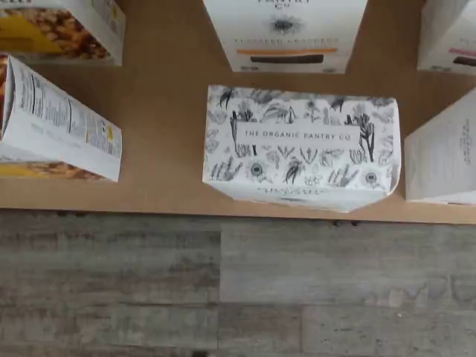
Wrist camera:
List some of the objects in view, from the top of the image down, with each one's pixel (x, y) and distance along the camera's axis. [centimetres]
- yellow cereal box: [65, 31]; 40.8 cm
- white patterned box: [273, 36]; 38.3 cm
- yellow cereal box: [45, 132]; 33.0 cm
- white patterned box: [338, 153]; 27.6 cm

